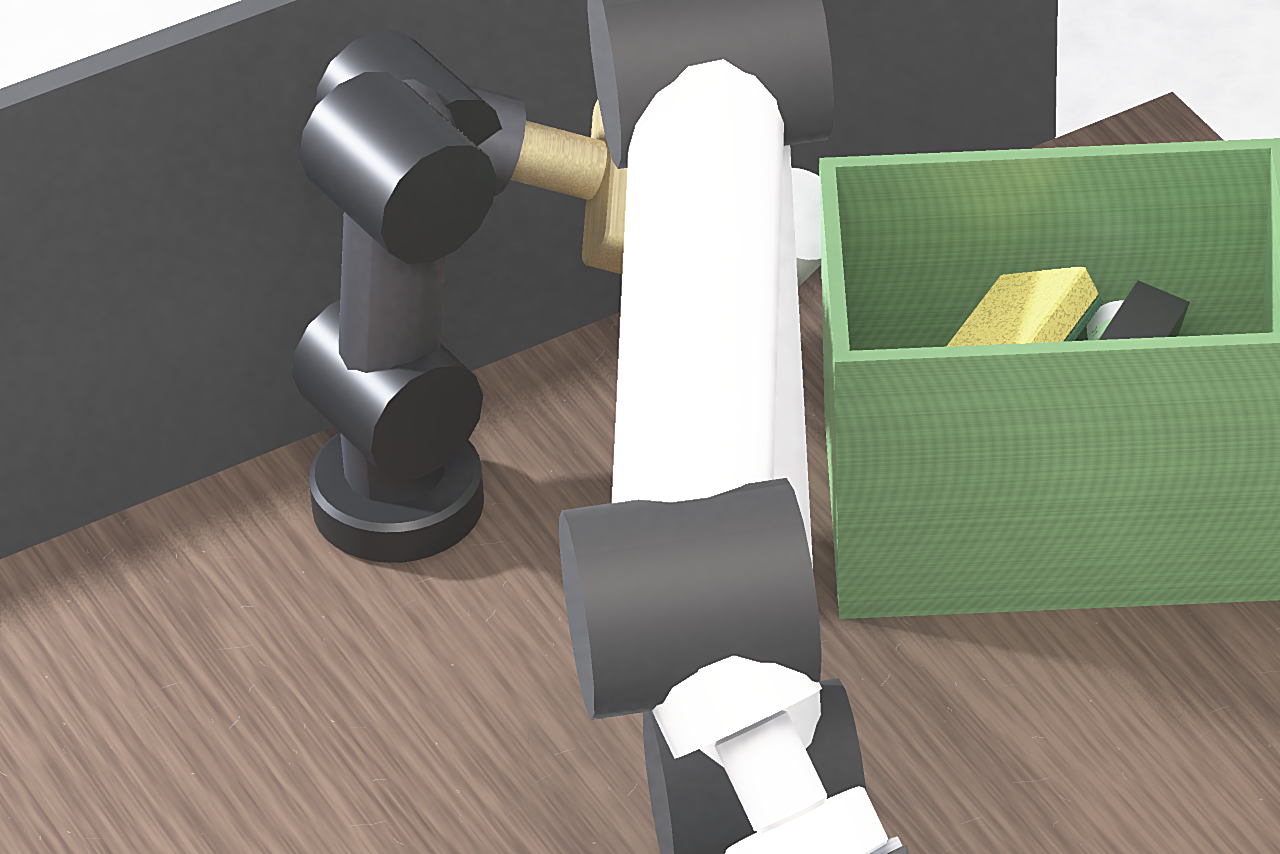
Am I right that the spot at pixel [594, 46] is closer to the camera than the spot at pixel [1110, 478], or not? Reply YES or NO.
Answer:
YES
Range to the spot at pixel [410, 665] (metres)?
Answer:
approx. 3.5 metres
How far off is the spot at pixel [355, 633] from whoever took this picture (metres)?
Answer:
approx. 3.6 metres
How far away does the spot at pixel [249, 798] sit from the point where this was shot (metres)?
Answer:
approx. 3.5 metres
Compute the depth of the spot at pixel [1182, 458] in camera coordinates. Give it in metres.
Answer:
approx. 3.5 metres
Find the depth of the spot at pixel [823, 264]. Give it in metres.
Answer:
approx. 3.6 metres
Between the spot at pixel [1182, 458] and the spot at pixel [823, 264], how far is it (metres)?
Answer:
approx. 0.3 metres
